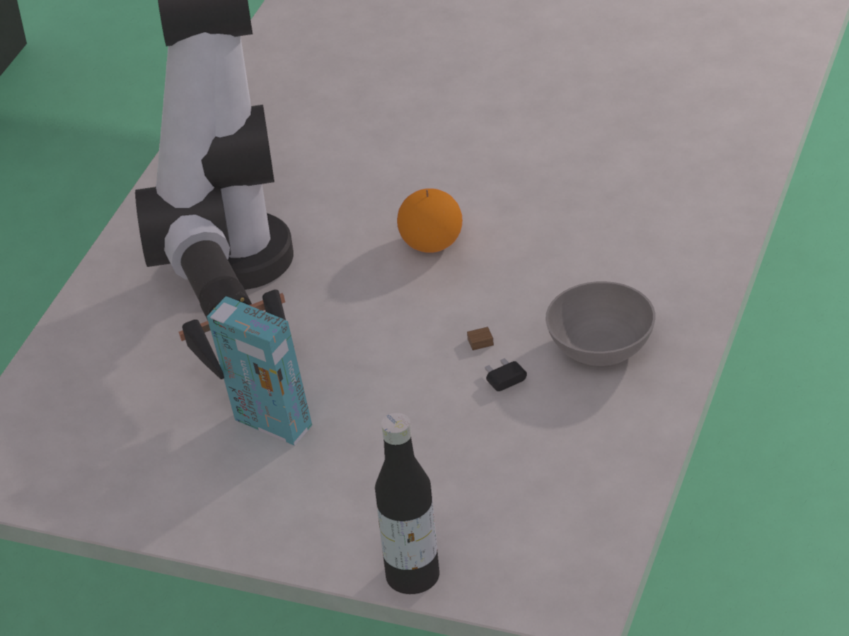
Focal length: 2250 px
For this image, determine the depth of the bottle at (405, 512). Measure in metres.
Roughly 2.37 m.
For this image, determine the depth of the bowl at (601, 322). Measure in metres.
Roughly 2.76 m.
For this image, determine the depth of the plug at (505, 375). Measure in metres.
Roughly 2.68 m.
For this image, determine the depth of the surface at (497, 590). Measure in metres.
Roughly 2.45 m.
